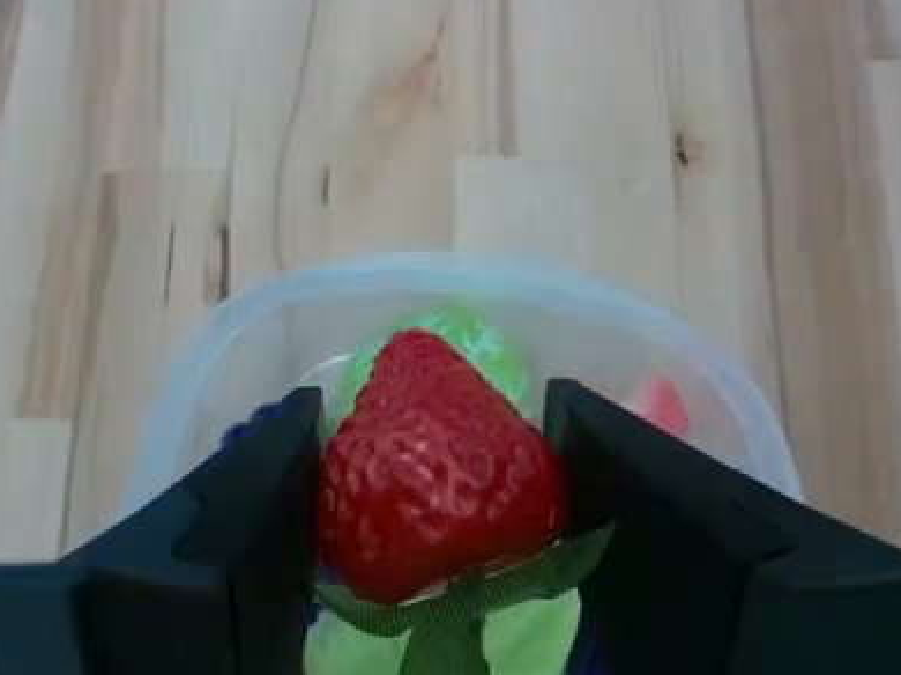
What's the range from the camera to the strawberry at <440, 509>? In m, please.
That's 0.081 metres.

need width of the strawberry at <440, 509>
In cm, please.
Probably around 2.9 centimetres.

